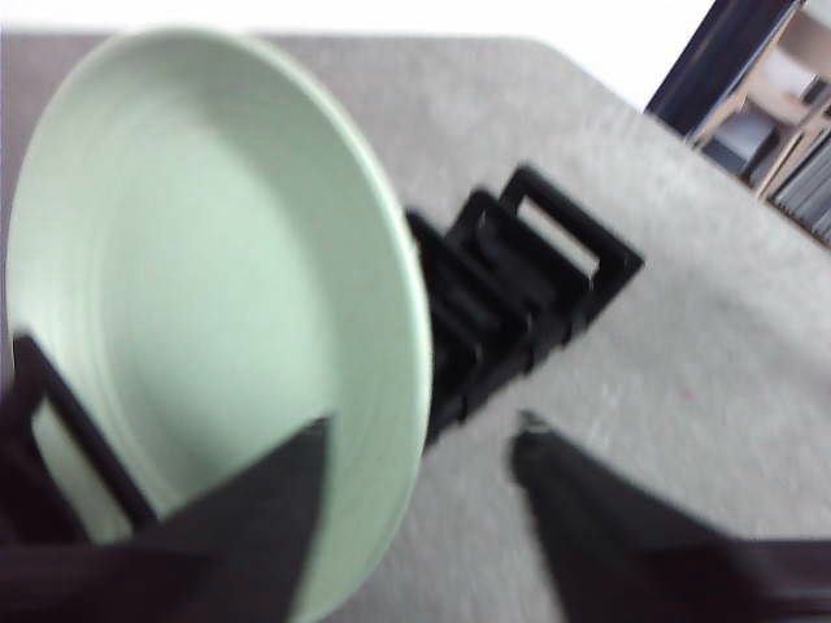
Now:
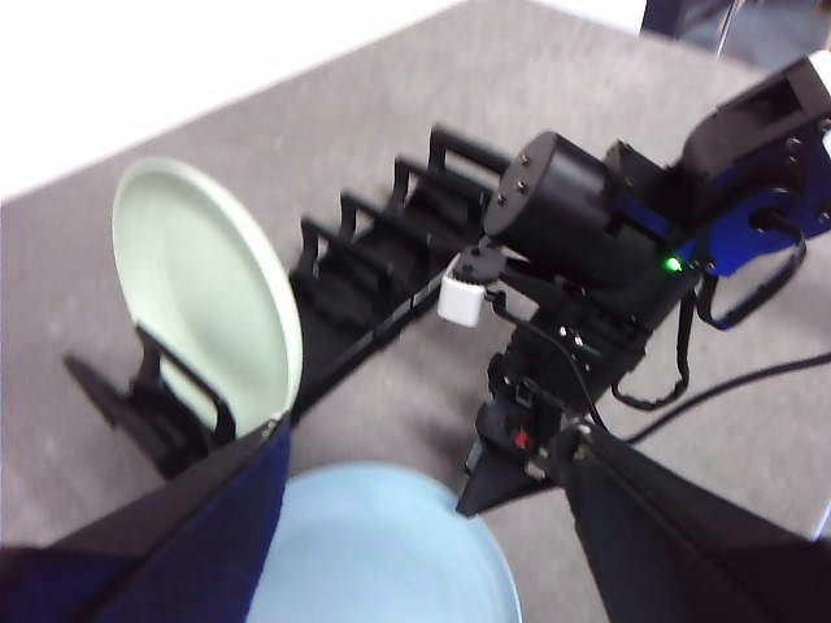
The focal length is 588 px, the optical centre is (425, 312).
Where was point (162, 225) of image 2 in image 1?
[141, 167]
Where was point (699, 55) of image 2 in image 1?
[740, 187]
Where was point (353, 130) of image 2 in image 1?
[381, 128]
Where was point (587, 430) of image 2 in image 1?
on the gripper
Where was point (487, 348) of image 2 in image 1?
hidden
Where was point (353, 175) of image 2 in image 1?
hidden
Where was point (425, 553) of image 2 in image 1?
out of view
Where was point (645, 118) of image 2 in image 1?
[702, 238]
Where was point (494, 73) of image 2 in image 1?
[544, 126]
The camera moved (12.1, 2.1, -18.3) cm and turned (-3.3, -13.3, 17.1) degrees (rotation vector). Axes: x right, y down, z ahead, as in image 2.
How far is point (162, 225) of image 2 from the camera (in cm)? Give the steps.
Same point in image 1: (141, 167)
Lens distortion: small
With the camera's turn undone = (141, 167) rotated by (3.3, 13.3, -17.1) degrees = (259, 209)
Disparity in x = 259 − 162 = 97 px
Pixels from centre = 259 − 425 = -166 px
Depth = (focal length × move right − pixels from centre × move ahead) / disparity = (588 × 12.1 − (-166) × (-18.3)) / 97 = (7114.8 − 3037.8) / 97 = 4077 / 97 = 42.0 cm
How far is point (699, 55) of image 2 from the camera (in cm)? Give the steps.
Same point in image 1: (740, 187)
Lens distortion: small
With the camera's turn undone = (740, 187) rotated by (3.3, 13.3, -17.1) degrees = (881, 0)
Disparity in x = 881 − 699 = 182 px
Pixels from centre = 881 − 425 = 456 px
Depth = (focal length × move right − pixels from centre × move ahead) / disparity = (588 × 12.1 − 456 × (-18.3)) / 182 = (7114.8 − (-8344.8)) / 182 = 15459.6 / 182 = 84.9 cm
